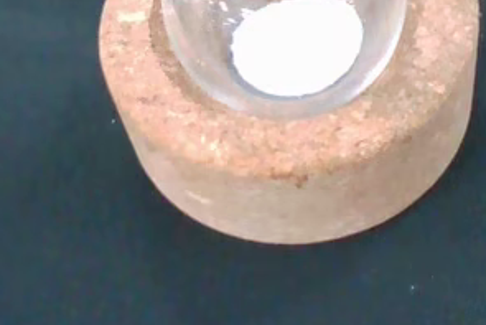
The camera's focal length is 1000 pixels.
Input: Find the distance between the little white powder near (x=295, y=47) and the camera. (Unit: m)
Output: Approximately 0.191 meters
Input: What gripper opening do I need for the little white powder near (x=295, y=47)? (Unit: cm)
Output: Approximately 1.8 centimeters
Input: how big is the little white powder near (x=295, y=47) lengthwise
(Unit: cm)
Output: Approximately 2.6 centimeters
